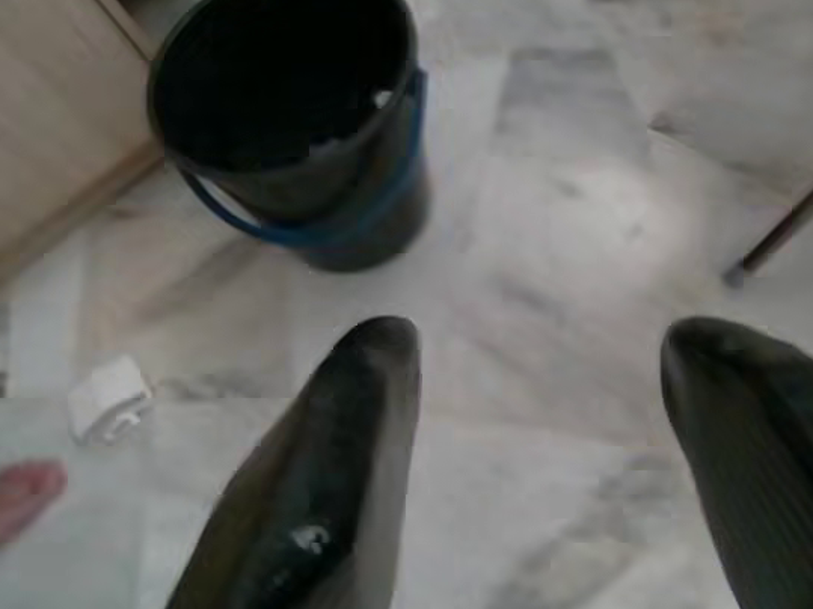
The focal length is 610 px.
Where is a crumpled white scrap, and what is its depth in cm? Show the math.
Location: (112, 398)
Opposite edges: (70, 421), (146, 383)
Size in the image = sqrt((146 - 70)^2 + (421 - 383)^2) = 85 px
Actual size: about 10.9 cm
Depth = focal length * actual size / size in the image = 610 * 10.9 / 85 = 78.2 cm
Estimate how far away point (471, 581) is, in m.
0.67
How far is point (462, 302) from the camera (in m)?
0.80
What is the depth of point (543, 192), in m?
0.84
